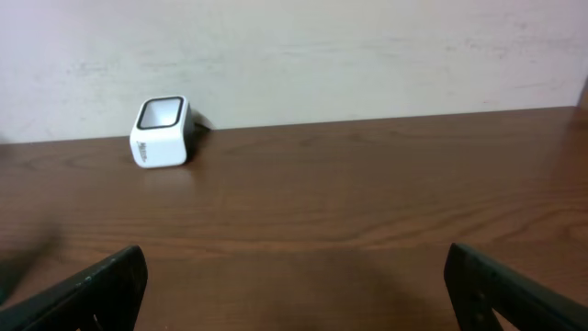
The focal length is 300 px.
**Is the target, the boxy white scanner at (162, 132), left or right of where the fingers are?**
It's left for the boxy white scanner at (162, 132).

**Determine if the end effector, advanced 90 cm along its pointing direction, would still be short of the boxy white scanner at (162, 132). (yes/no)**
No.

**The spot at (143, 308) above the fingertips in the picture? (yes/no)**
No.

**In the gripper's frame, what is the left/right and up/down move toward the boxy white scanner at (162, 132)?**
Shift 21.2 cm left and 8.3 cm down.

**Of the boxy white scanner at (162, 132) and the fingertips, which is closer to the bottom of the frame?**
The fingertips are closer to the bottom edge than the boxy white scanner at (162, 132).

